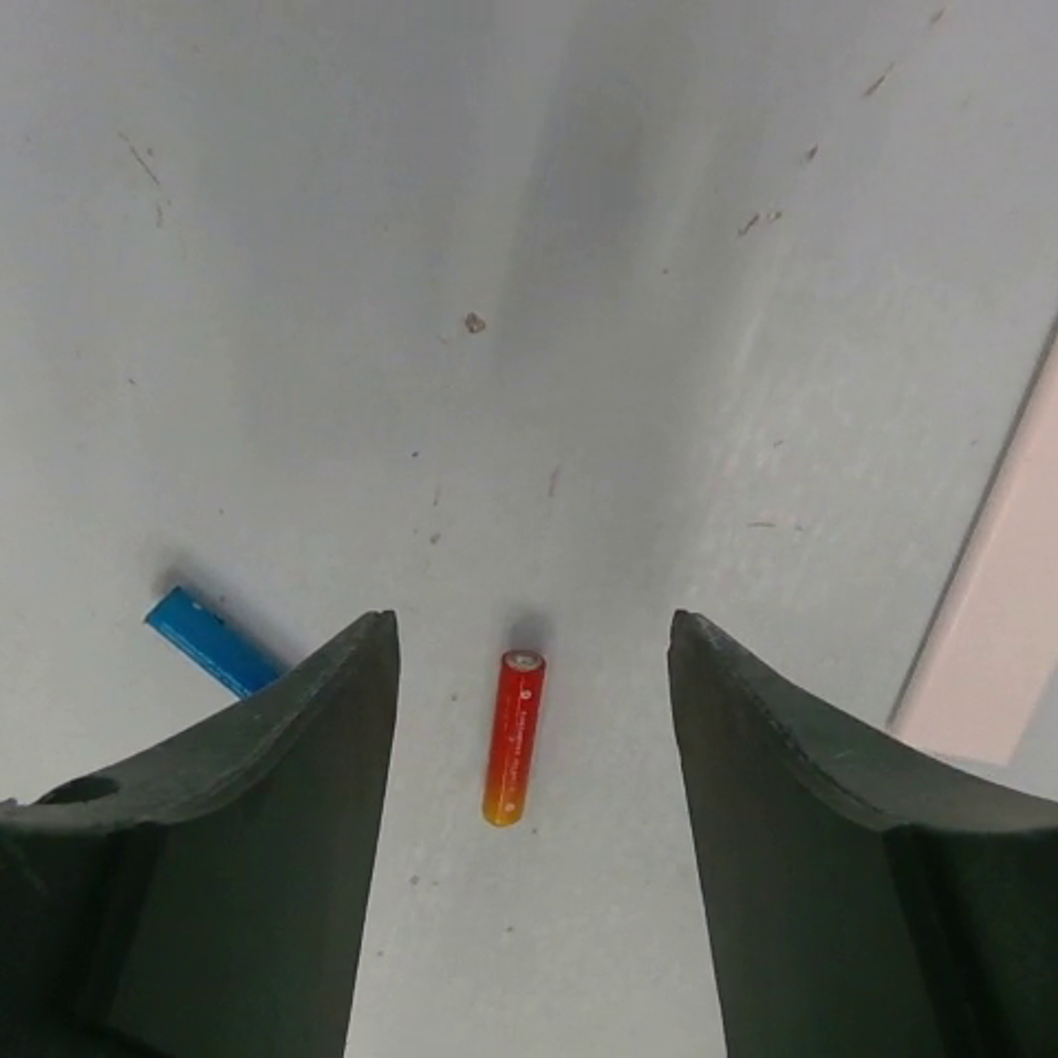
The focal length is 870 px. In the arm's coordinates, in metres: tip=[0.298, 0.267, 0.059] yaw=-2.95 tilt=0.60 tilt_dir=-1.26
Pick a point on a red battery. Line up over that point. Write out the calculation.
Red battery: at (521, 666)
Where the gripper would land: (549, 555)
Gap right in the image ≈ -0.006 m
Gap up in the image ≈ -0.024 m
Image right, in the arm's axes = (cos(yaw), sin(yaw)) = (cos(-2.95), sin(-2.95)) = (-0.982, -0.190)
Image up, in the arm's axes = (-sin(yaw), cos(yaw)) = (0.190, -0.982)
Move = gap right × image right + gap up × image up = -0.006 × (-0.982, -0.190) + (-0.024) × (0.190, -0.982) = (0.001, 0.025) m
New position = tip + move = (0.298, 0.267) + (0.001, 0.025) = (0.299, 0.292) m
Distance to move = √(0.001² + 0.025²) = 0.025 m
Lined up before the move (within 0.02 m)? 0.025 ≥ 0.02, so no
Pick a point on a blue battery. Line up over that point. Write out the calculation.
Blue battery: at (184, 618)
Where the gripper would land: (549, 555)
Gap right in the image ≈ -0.082 m
Gap up in the image ≈ -0.014 m
Image right, in the arm's axes = (cos(yaw), sin(yaw)) = (cos(-2.95), sin(-2.95)) = (-0.982, -0.190)
Image up, in the arm's axes = (-sin(yaw), cos(yaw)) = (0.190, -0.982)
Move = gap right × image right + gap up × image up = -0.082 × (-0.982, -0.190) + (-0.014) × (0.190, -0.982) = (0.078, 0.029) m
New position = tip + move = (0.298, 0.267) + (0.078, 0.029) = (0.376, 0.296) m
Distance to move = √(0.078² + 0.029²) = 0.083 m
Lined up before the move (within 0.02 m)? 0.083 ≥ 0.02, so no
